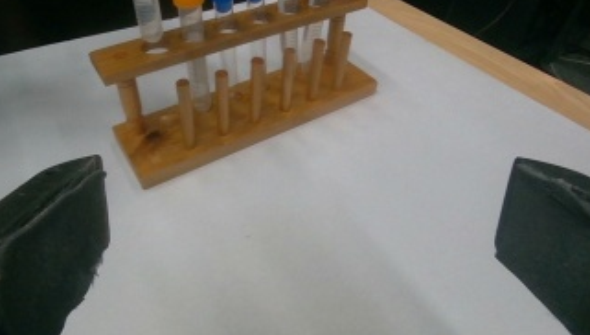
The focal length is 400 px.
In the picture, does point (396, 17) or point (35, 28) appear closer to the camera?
point (396, 17)

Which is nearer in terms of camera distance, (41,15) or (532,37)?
(41,15)

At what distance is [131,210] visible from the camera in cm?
27.9

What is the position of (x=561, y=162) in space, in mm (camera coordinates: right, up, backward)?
(219, 4, -349)

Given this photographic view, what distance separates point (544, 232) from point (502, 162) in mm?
294

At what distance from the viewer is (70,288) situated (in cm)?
7.0

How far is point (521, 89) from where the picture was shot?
46.1 cm

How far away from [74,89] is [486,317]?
389 millimetres

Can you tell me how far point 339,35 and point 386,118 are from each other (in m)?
0.089

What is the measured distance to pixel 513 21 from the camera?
4.698ft

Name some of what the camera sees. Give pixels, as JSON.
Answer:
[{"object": "wooden rack", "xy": [239, 74]}]

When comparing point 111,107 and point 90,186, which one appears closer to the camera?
point 90,186

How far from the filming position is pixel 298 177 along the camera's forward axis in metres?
0.315

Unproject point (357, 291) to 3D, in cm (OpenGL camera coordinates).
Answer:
(3.7, -7.5, -25.2)

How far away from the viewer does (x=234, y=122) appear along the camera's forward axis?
1.090 ft

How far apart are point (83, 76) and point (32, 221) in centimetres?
38.9

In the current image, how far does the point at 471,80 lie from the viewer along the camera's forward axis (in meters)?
0.431

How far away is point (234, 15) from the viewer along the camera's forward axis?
12.52 inches
